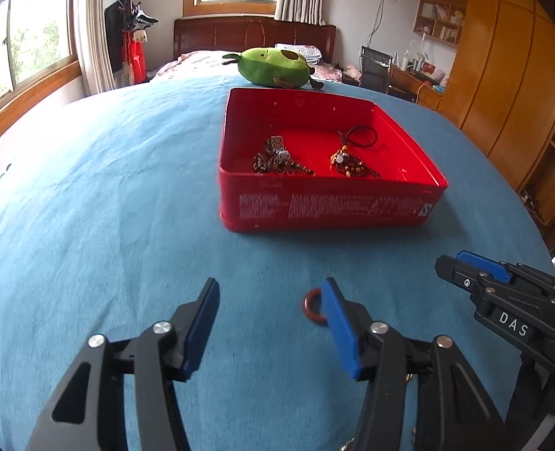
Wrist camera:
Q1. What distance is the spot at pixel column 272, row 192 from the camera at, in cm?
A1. about 19.2 cm

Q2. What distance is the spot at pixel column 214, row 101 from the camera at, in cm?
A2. about 43.0 cm

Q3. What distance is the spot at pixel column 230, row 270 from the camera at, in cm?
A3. about 19.8 cm

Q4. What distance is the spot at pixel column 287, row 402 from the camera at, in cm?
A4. about 13.3 cm

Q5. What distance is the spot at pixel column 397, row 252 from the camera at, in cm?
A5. about 23.2 cm

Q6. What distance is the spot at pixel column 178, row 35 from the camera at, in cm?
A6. about 179.3 cm

